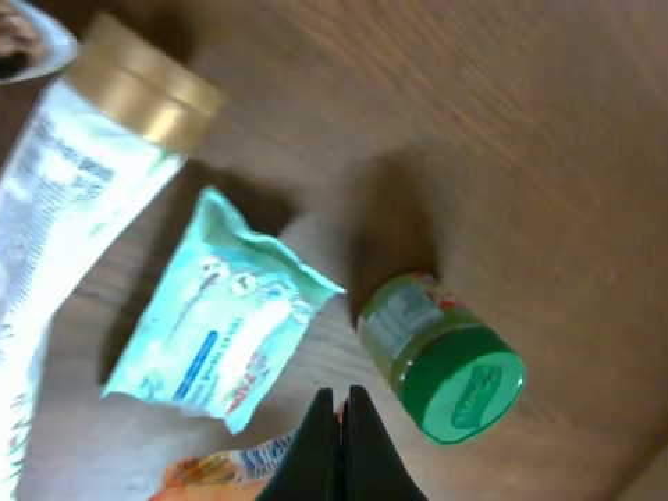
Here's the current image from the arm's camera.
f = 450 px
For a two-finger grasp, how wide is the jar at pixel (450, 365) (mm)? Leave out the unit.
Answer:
62
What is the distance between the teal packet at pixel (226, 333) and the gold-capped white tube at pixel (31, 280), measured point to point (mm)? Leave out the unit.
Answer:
84
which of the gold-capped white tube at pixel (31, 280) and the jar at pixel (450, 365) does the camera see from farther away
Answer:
jar
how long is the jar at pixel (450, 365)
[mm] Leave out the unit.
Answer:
101
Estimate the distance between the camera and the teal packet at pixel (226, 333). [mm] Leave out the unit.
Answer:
213
